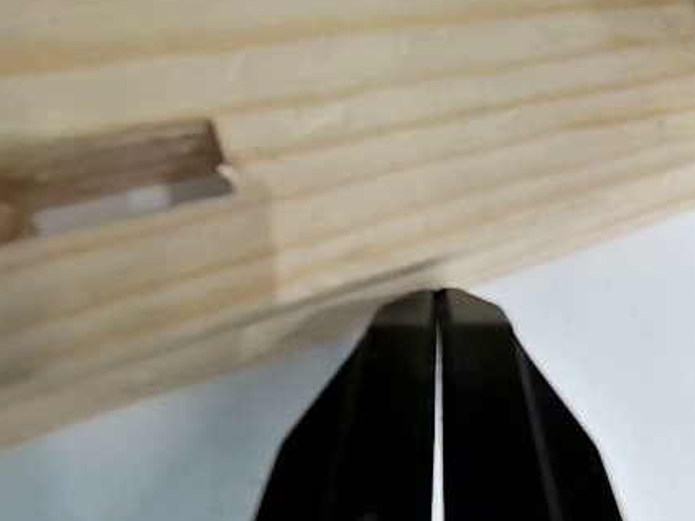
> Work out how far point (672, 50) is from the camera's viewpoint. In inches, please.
~4.4 inches
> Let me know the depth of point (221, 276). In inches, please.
~3.1 inches
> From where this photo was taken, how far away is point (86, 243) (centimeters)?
~7.7 centimeters
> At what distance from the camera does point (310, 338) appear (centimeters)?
~10.1 centimeters
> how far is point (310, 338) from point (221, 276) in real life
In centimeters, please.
~2.8 centimeters
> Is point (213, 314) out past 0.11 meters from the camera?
no
